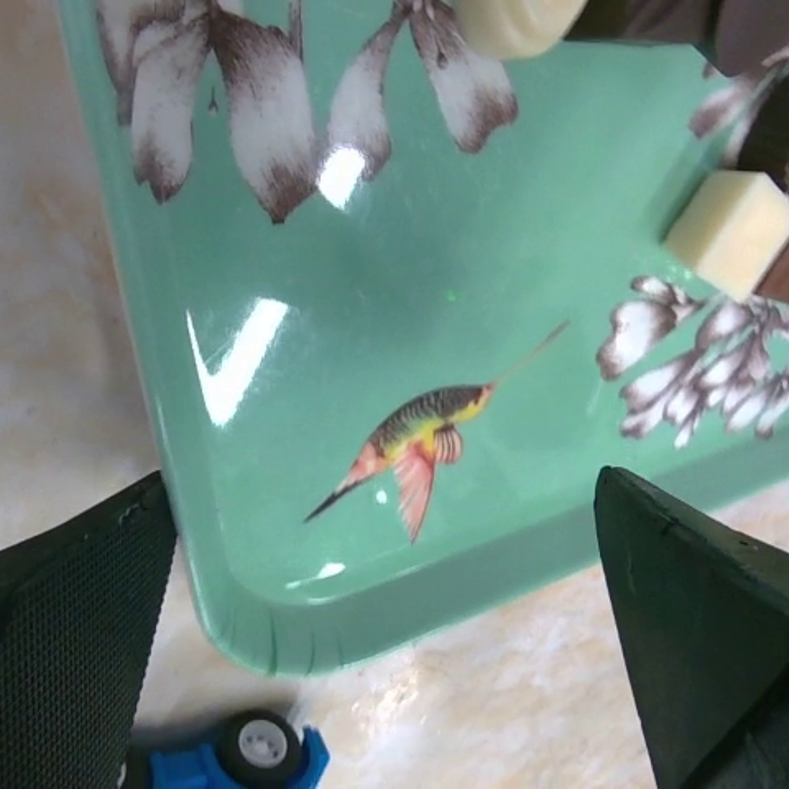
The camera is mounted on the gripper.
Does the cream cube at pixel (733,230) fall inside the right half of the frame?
yes
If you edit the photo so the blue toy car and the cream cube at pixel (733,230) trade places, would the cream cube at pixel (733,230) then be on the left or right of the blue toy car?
left
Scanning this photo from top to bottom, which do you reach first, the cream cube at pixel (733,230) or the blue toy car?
the cream cube
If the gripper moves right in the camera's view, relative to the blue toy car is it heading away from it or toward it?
away from it
